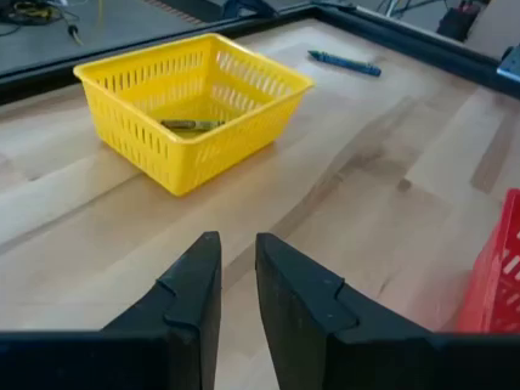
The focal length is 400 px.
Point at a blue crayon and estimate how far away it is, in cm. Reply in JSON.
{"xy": [361, 67], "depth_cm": 49.7}
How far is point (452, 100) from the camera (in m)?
0.473
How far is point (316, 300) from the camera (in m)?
0.068
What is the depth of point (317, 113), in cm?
39.4
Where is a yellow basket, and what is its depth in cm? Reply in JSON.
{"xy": [196, 78], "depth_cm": 36.2}
